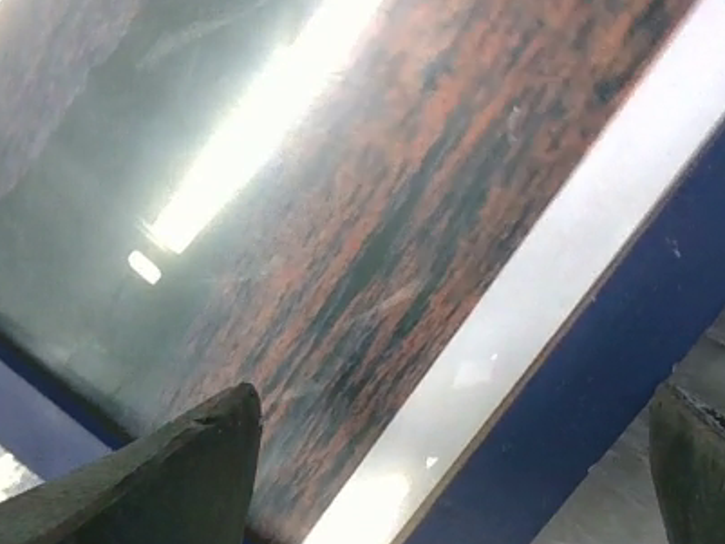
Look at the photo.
The point at (208, 425) sits 4.8 in from the camera.
The point at (107, 89) sits 7.3 in from the camera.
The point at (575, 6) sits 5.8 in from the camera.
The point at (322, 284) sits 6.9 in from the camera.
The point at (158, 523) sits 4.0 in from the camera.
The point at (183, 244) sits 7.3 in from the camera.
The scene depth at the point at (232, 201) is 7.1 in.
Measured in 3D, the distance from the point at (322, 284) to the point at (208, 425) is 2.4 in.
